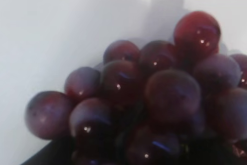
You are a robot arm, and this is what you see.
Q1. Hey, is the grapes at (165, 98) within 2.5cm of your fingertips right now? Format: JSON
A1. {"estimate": false}

